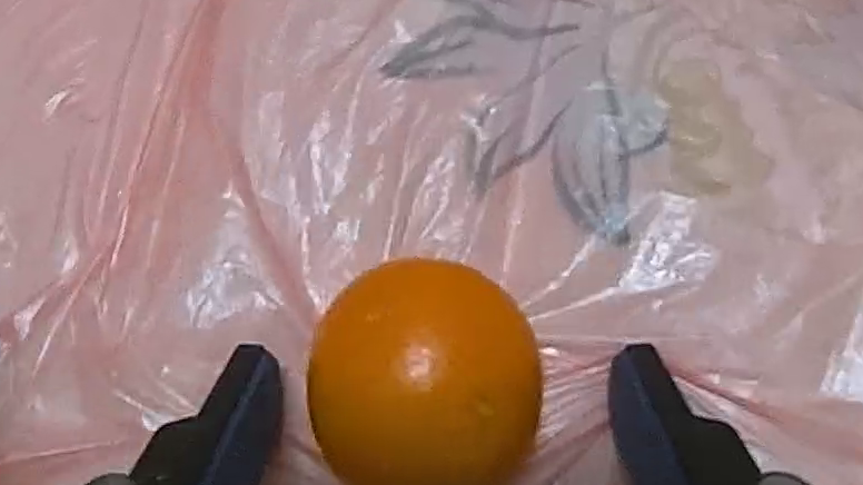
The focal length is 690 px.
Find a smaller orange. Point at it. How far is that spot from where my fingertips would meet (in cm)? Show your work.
Where the fingertips would meet: at (452, 366), depth: about 12.9 cm
Smaller orange: at (426, 382), depth: about 9.6 cm
Ahead = object depth - fingertip depth = 9.6 - 12.9 = -3.3 cm
Right of the fingertips: about -0.4 cm
Down from the fingertips: about -0.7 cm
Total distance = sqrt(ahead^2 + right^2 + down^2) = sqrt((-3.3)^2 + (-0.4)^2 + (-0.7)^2) = 3.4 cm
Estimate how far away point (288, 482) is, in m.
0.107
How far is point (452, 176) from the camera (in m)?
0.140
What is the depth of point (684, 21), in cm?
16.4
